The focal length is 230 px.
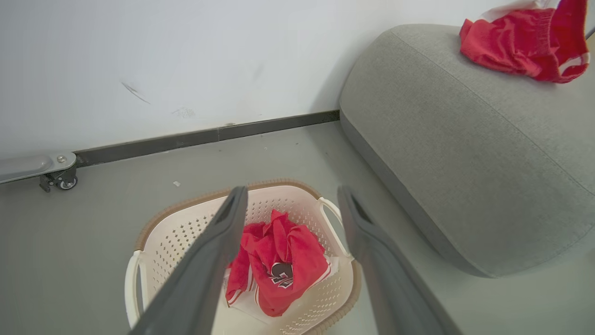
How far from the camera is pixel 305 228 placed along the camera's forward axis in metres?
0.35

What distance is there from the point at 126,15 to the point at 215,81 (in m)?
0.19

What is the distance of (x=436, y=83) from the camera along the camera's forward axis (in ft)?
1.40

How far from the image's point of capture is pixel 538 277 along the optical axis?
562mm

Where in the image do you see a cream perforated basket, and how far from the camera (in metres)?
(177, 233), 0.365 metres

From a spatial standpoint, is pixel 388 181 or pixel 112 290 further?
pixel 388 181

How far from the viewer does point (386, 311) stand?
2.39 inches

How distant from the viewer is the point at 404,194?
54.4 centimetres

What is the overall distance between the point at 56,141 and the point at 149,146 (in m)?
0.17

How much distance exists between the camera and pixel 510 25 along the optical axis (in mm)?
372

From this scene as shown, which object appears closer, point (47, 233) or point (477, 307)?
point (47, 233)

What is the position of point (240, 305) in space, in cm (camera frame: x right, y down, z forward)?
(-10.3, 25.6, 39.9)

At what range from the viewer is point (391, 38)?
50.4 centimetres

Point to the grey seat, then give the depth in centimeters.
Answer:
[456,139], 40.4 centimeters

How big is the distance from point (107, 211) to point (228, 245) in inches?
21.36

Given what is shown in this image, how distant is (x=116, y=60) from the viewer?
1.283 feet

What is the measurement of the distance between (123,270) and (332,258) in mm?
381

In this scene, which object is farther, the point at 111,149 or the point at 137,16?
the point at 111,149

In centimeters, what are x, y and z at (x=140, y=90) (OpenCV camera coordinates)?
(-31.9, -14.6, 44.9)
